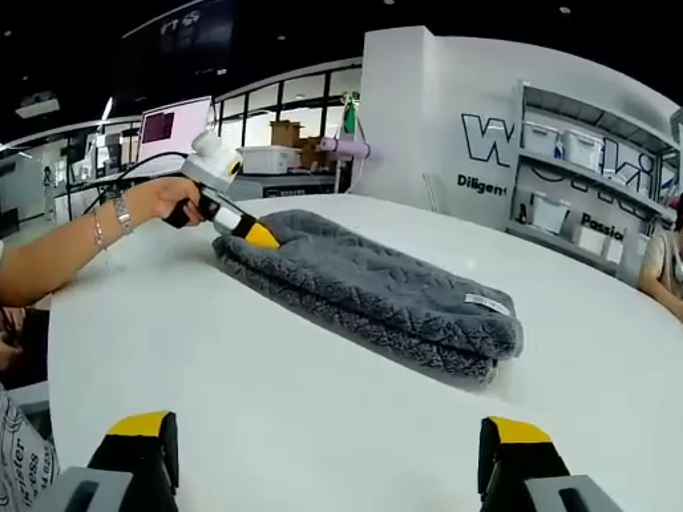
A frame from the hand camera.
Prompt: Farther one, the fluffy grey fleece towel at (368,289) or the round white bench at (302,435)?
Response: the fluffy grey fleece towel

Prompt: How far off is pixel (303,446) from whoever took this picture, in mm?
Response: 133 millimeters

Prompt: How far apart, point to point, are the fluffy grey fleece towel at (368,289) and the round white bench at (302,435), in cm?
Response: 14.7 centimeters

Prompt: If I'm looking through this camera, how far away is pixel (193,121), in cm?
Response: 78.9 centimeters

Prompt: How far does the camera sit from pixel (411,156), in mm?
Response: 2646 millimeters

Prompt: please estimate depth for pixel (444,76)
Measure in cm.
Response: 232.2 centimeters

